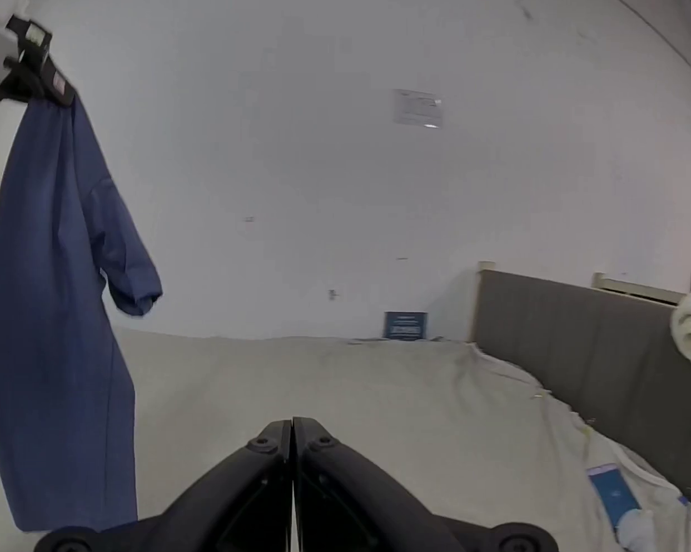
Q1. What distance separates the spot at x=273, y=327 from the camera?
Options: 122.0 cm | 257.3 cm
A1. 122.0 cm

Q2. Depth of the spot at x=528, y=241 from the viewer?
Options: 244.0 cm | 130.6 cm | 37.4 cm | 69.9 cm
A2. 130.6 cm

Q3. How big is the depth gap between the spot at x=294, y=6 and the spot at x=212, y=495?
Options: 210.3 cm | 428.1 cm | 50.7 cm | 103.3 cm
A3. 103.3 cm

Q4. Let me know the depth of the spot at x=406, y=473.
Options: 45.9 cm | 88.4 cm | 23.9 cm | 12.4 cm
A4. 45.9 cm

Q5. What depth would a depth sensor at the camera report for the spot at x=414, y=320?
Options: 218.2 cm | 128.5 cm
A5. 128.5 cm

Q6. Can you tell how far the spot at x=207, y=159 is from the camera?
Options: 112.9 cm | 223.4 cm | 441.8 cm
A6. 112.9 cm

